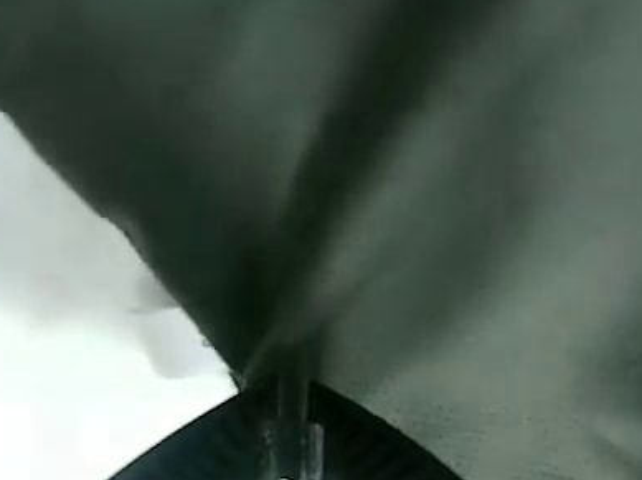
[request] At what distance from the camera does the surface at (4, 381) appear (centimetres)? Leave out the unit.
[reply] 13.6
[request] At what distance from the camera does the surface at (96, 434) appear (centimetres)? Leave out the unit.
[reply] 14.0
[request] At what distance from the camera does the surface at (38, 411) appear (centimetres)? Leave out the unit.
[reply] 13.8
[request] At what distance from the camera does the surface at (104, 294) appear (centimetres)? Leave out the unit.
[reply] 12.9
